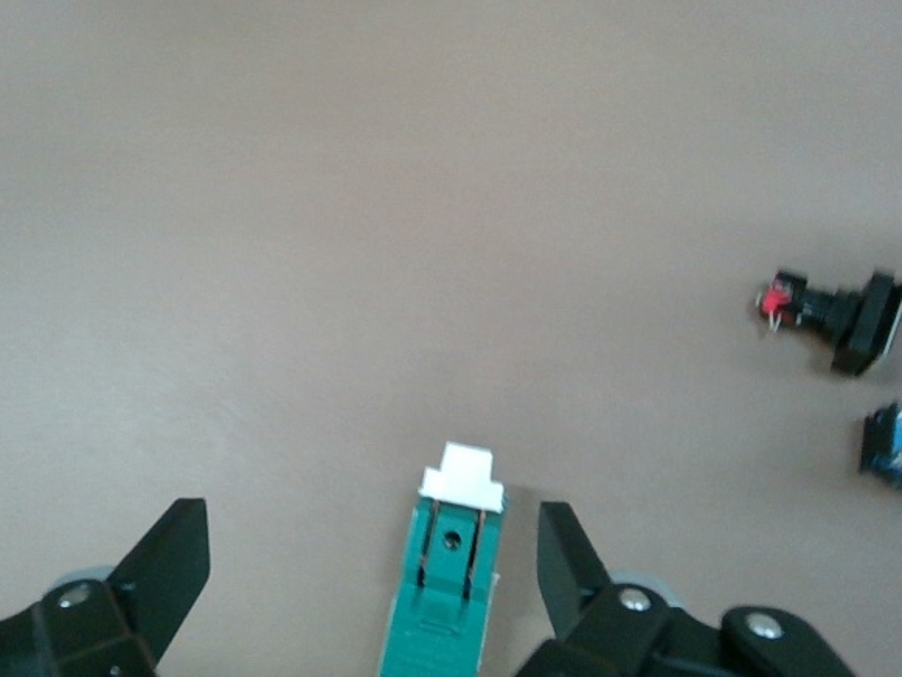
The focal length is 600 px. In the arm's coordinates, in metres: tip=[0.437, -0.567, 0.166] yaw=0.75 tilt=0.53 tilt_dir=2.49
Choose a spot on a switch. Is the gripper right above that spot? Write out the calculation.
Switch: at (452, 586)
Going straight down, the gripper lands at: (416, 557)
Gap right in the image ≈ 0.016 m
Gap up in the image ≈ -0.012 m
Image right, in the arm's axes = (cos(yaw), sin(yaw)) = (cos(0.75), sin(0.75)) = (0.732, 0.682)
Image up, in the arm's axes = (-sin(yaw), cos(yaw)) = (-0.682, 0.732)
Move = gap right × image right + gap up × image up = 0.016 × (0.732, 0.682) + (-0.012) × (-0.682, 0.732) = (0.020, 0.002) m
New position = tip + move = (0.437, -0.567) + (0.020, 0.002) = (0.457, -0.565) m
Distance to move = √(0.020² + 0.002²) = 0.02010 m
Lined up (within 0.02 m)? 0.02010 ≥ 0.02, so no
